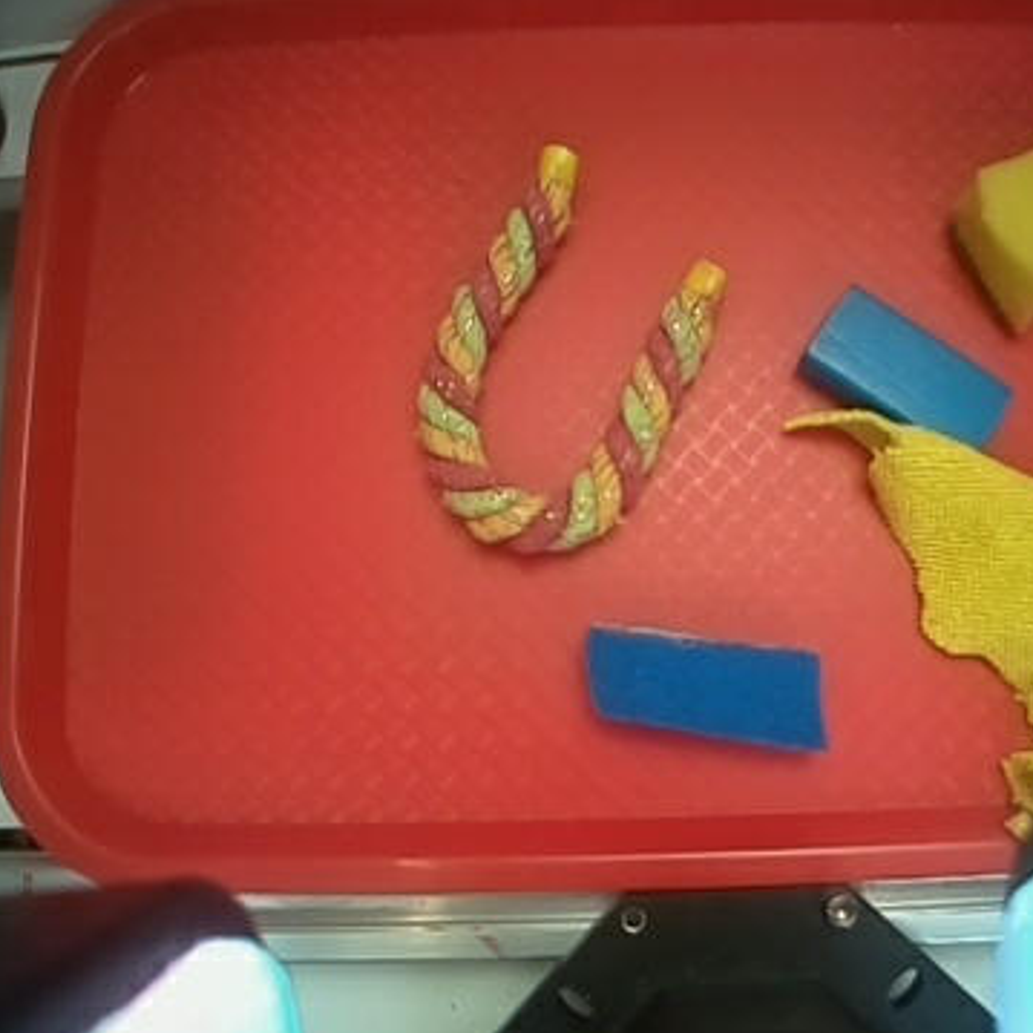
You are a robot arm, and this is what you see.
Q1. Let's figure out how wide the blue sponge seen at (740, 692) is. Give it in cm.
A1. 2.6cm

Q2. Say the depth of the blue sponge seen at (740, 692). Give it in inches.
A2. 10.7in

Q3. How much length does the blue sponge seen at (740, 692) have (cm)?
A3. 6.6cm

